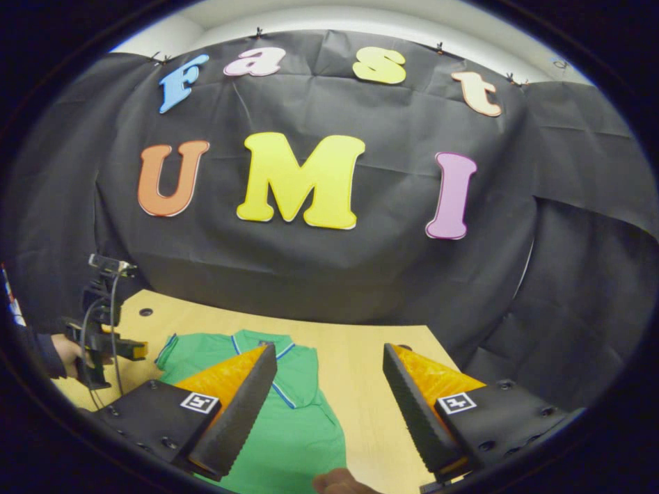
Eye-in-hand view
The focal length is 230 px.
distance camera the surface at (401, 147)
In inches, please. ~23.9 in.
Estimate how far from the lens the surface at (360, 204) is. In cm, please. ~63.6 cm.
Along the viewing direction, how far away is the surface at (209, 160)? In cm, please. ~59.9 cm.
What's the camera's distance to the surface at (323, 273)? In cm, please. ~67.0 cm.
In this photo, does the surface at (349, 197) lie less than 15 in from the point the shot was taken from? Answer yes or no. No.
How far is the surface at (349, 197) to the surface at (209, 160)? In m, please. ~0.478 m.
